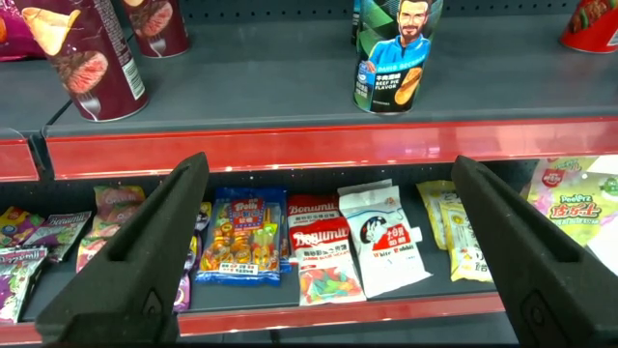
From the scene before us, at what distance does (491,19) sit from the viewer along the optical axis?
0.524m

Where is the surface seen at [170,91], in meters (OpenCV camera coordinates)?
(-0.151, -0.092, 0.348)

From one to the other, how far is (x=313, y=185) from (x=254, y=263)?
24.2 cm

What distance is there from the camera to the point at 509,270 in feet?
0.298

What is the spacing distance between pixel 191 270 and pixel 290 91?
1.448ft

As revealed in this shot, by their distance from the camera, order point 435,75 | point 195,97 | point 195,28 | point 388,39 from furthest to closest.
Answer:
point 195,28 > point 435,75 > point 195,97 > point 388,39

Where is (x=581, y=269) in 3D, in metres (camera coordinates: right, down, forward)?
(0.064, 0.022, 0.075)

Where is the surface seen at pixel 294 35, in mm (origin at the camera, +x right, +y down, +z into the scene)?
(-22, -207, 472)

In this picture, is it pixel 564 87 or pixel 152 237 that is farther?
pixel 564 87

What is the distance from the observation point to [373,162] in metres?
0.309

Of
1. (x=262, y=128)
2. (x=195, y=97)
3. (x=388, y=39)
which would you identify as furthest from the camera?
(x=195, y=97)

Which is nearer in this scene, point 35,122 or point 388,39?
point 388,39

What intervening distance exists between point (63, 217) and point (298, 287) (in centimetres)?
56.2

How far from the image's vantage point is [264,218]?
68.3cm

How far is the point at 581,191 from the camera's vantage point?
0.580m

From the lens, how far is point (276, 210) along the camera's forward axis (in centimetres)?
70.4

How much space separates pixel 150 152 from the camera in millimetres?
298

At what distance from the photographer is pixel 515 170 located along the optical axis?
727mm

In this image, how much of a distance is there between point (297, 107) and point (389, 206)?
436 millimetres

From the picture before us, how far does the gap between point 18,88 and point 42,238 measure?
0.472 meters

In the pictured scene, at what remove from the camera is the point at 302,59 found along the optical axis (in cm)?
40.9

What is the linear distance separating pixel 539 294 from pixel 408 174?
722 mm

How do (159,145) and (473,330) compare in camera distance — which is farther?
(473,330)
